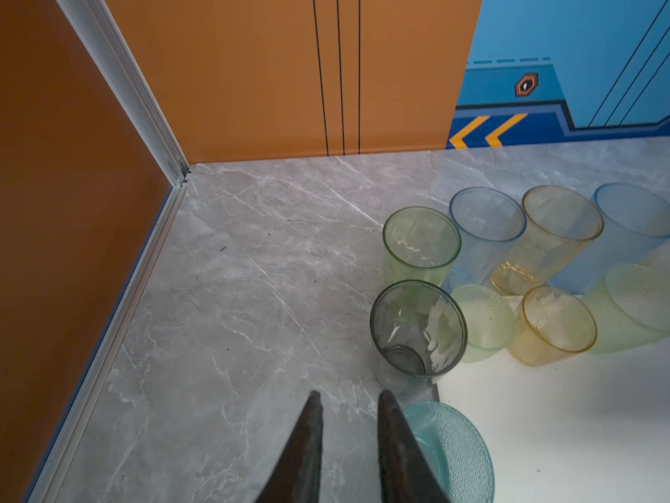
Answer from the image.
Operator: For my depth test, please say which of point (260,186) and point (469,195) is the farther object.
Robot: point (260,186)
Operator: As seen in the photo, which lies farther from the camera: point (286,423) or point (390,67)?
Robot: That would be point (390,67).
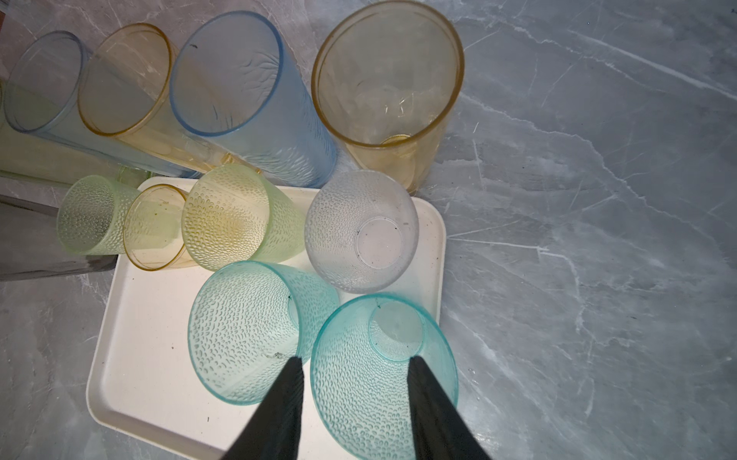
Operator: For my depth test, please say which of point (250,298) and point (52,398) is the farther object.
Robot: point (52,398)
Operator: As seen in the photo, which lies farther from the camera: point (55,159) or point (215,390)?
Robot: That would be point (55,159).
